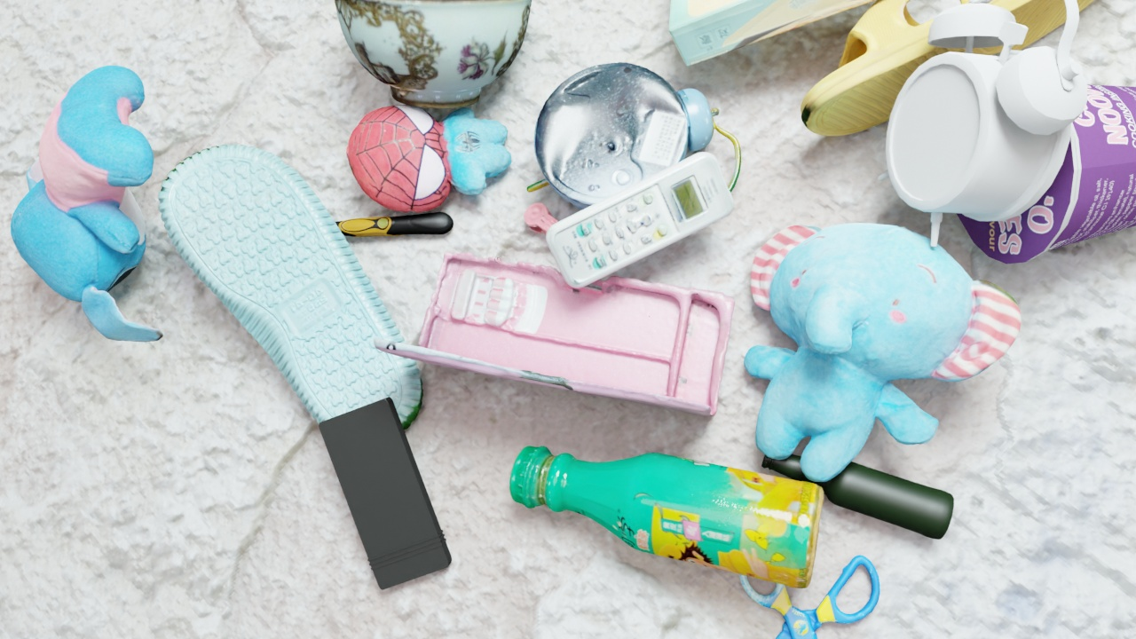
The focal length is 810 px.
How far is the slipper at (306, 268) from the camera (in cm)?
65.1
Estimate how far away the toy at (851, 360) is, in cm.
54.1
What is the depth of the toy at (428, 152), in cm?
66.2
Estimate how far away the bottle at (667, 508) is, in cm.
55.8
